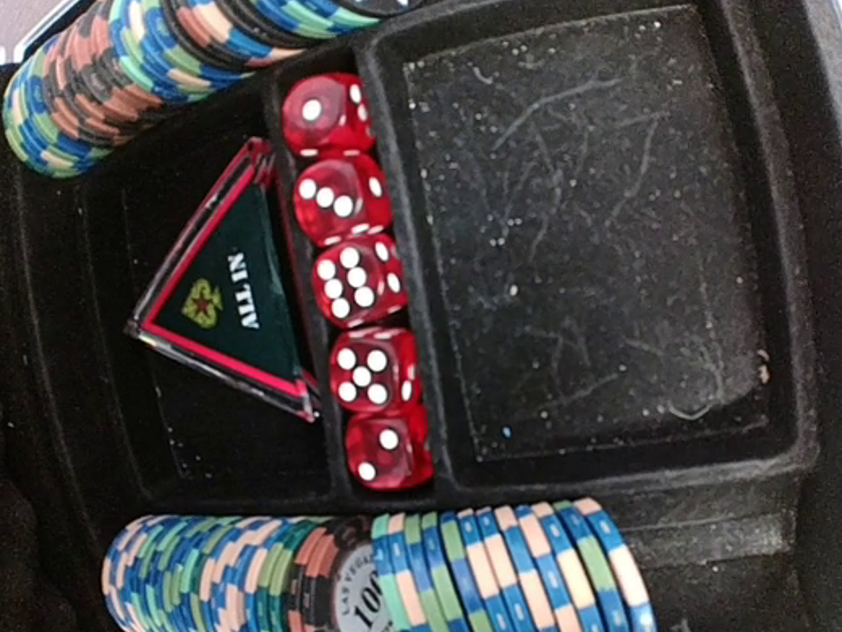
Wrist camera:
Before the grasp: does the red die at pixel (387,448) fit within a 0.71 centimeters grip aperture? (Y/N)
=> N
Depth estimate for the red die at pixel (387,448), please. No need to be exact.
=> Around 11 centimeters
